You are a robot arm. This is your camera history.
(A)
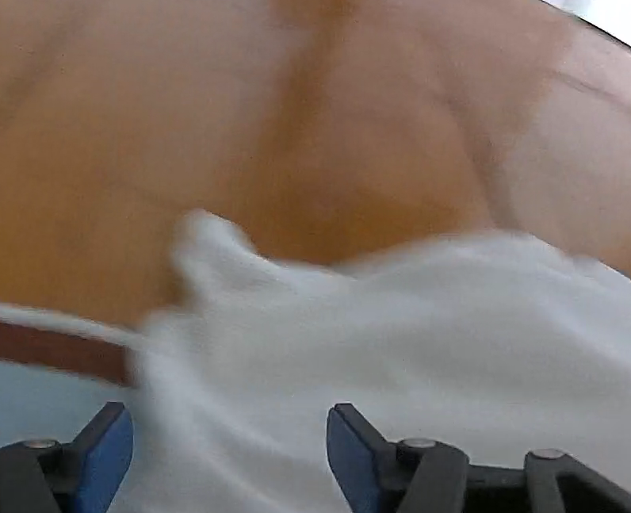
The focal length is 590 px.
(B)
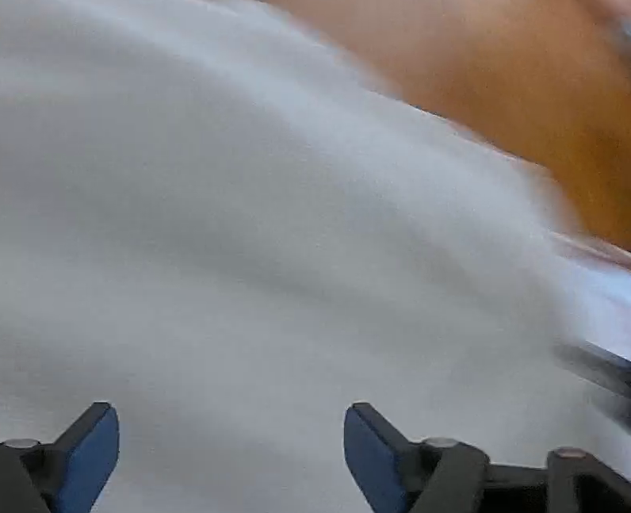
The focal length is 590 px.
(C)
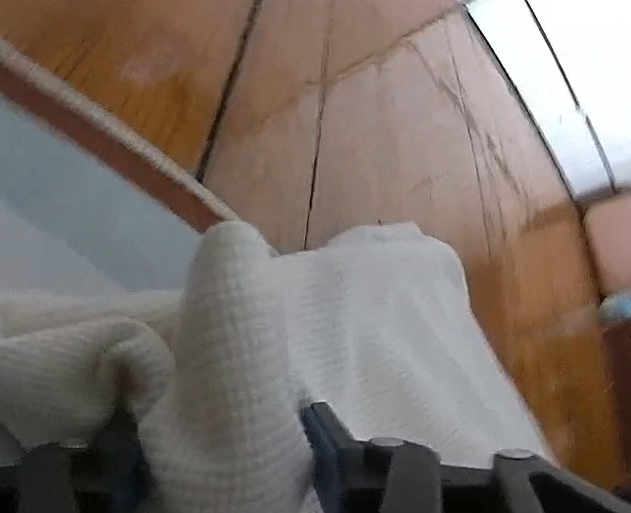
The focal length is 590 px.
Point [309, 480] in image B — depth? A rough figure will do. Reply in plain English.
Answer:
Approximately 203 mm.
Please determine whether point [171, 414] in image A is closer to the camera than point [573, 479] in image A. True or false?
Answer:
False
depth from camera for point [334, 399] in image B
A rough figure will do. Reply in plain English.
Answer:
Its depth is about 227 mm.
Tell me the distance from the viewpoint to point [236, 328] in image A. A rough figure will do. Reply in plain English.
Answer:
It's roughly 218 mm from the lens.
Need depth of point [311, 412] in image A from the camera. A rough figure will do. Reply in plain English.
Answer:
Point [311, 412] in image A sits about 203 mm away.
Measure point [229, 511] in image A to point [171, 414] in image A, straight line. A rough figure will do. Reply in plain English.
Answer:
Around 39 mm.
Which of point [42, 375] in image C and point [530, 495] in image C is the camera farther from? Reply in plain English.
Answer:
Point [42, 375] in image C sits farther back.
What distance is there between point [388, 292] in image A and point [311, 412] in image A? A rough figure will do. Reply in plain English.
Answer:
It comes to 78 mm.
